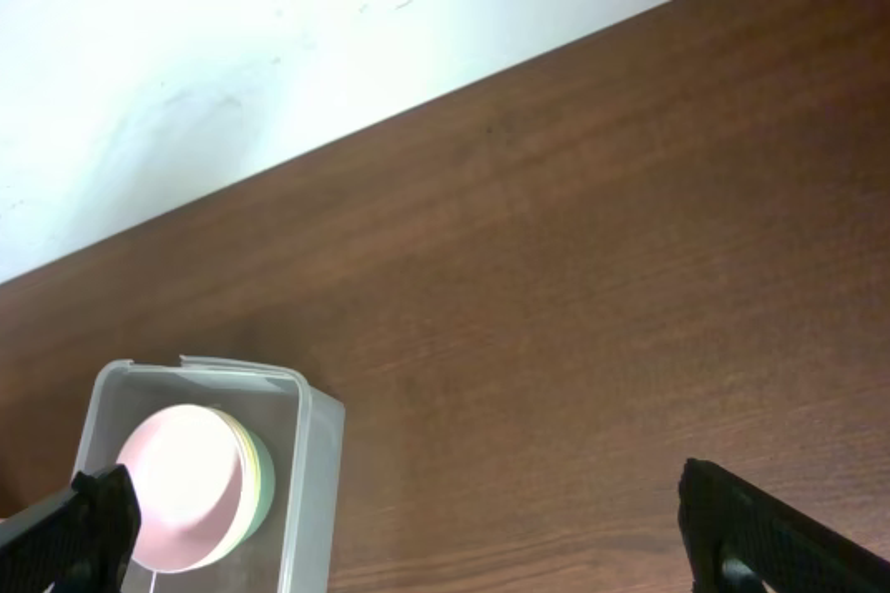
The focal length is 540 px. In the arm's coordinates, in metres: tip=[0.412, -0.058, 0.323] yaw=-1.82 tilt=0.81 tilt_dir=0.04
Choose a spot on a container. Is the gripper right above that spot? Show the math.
Container: pixel (146, 382)
Going straight down, the gripper lands at: (527, 488)
Gap right in the picture ≈ -0.295 m
Gap up in the picture ≈ 0.079 m
Picture right, in the arm's axes = (cos(yaw), sin(yaw)) = (cos(-1.82), sin(-1.82)) = (-0.247, -0.969)
Picture up, in the arm's axes = (-sin(yaw), cos(yaw)) = (0.969, -0.247)
Move = gap right × picture right + gap up × picture up = -0.295 × (-0.247, -0.969) + 0.079 × (0.969, -0.247) = (0.149, 0.266) m
Target = tip + move = (0.412, -0.058) + (0.149, 0.266) = (0.561, 0.208) m
Distance to move = √(0.149² + 0.266²) = 0.305 m
Lined up (within 0.02 m)? 0.305 ≥ 0.02, so no
